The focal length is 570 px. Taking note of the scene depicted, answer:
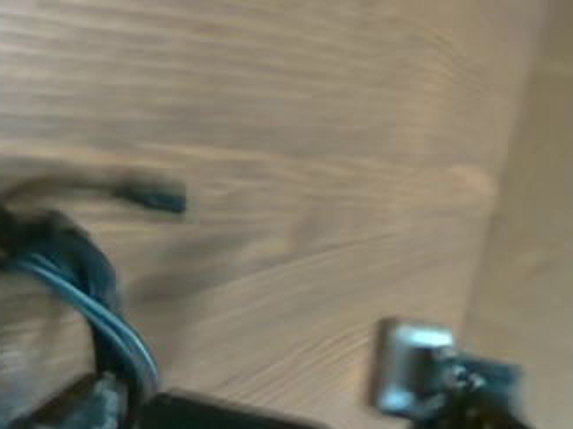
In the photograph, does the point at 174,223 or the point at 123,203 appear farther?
the point at 174,223

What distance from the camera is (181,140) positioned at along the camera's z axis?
0.302 metres

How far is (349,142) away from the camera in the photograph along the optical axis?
0.447 metres

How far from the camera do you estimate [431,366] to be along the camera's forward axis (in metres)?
0.229

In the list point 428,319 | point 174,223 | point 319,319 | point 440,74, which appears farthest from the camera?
point 428,319

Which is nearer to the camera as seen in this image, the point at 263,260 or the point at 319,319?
the point at 263,260

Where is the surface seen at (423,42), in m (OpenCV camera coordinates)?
(0.121, -0.153, 0.503)

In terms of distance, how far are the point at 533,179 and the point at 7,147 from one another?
2.508 feet

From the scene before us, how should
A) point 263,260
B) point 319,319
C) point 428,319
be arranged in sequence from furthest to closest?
1. point 428,319
2. point 319,319
3. point 263,260

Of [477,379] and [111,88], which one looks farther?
[111,88]

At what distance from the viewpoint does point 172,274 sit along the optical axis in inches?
12.83

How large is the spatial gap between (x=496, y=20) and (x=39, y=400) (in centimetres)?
60.0

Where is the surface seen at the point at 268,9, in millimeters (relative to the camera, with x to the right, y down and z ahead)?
(-10, -119, 328)

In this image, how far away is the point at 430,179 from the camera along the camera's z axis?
0.609m

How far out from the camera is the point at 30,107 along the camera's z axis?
0.230 metres

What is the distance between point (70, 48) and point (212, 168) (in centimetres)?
11.2

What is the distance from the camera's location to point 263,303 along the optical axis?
41.2 centimetres

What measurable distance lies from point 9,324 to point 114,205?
7.1 centimetres

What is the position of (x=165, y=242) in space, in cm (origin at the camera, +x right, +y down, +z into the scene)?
(-6.7, 1.5, 31.5)

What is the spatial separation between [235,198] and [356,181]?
0.495 feet

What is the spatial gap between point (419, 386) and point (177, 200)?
0.526 ft

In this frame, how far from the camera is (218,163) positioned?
1.083 ft

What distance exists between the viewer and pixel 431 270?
69.1cm
